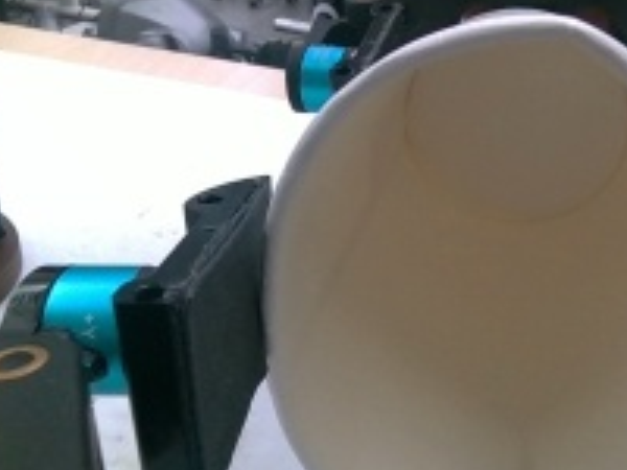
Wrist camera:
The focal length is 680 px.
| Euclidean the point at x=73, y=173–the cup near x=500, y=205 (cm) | 31.4 |
